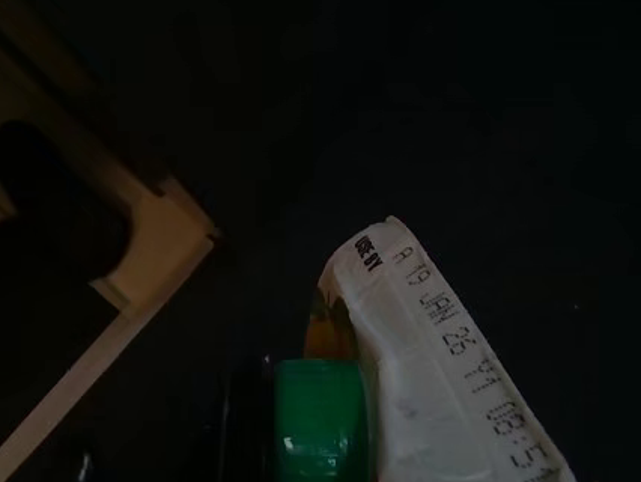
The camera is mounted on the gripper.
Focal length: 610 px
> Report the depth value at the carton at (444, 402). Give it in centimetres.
7.5 cm
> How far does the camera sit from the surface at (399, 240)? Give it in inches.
3.9 in
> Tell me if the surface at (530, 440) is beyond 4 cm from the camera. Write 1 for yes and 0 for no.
1
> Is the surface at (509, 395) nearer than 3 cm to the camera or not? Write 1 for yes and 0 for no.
0
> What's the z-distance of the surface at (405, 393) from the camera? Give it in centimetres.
7.8 cm
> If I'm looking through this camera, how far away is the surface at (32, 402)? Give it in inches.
25.2 in
